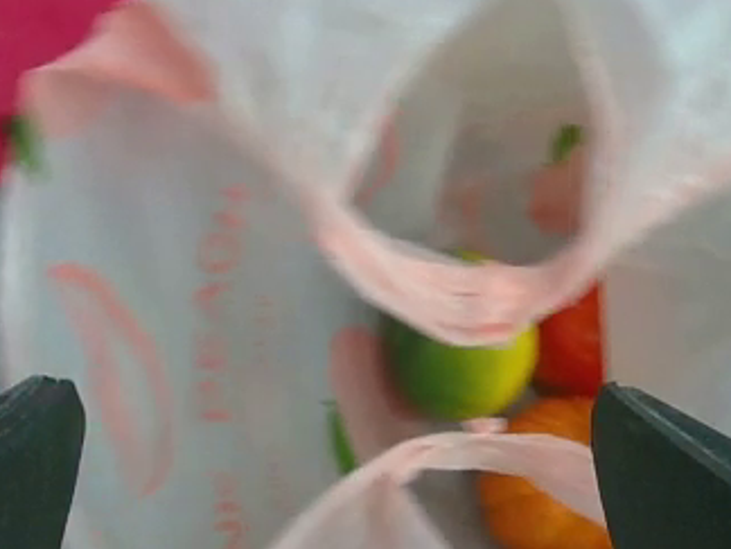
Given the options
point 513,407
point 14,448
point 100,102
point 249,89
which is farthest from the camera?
point 513,407

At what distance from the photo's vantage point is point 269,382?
394mm

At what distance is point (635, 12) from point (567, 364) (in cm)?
22.5

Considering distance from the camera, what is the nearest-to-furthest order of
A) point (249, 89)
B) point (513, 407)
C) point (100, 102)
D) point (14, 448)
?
point (14, 448) → point (249, 89) → point (100, 102) → point (513, 407)

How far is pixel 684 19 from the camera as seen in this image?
0.727ft

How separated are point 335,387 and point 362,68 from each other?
0.666 ft

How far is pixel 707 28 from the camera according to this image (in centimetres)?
22.2

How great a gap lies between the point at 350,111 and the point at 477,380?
175mm

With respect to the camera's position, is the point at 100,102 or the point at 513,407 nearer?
the point at 100,102

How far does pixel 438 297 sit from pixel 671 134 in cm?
7.3

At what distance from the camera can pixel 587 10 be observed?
22.9cm

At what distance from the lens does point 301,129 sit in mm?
235

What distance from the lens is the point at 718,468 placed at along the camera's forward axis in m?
0.103

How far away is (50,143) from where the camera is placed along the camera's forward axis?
0.958ft

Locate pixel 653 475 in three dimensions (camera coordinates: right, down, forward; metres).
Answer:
(0.040, 0.028, 0.123)

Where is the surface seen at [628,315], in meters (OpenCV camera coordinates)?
(0.110, 0.017, 0.372)

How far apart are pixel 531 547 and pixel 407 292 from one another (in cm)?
18.0

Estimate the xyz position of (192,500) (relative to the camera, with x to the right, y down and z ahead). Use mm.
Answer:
(-71, 93, 363)

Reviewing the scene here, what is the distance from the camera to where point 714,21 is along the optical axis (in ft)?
0.729

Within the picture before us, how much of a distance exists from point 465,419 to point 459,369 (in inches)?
1.27

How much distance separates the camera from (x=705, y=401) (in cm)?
33.0

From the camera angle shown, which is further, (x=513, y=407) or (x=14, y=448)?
(x=513, y=407)
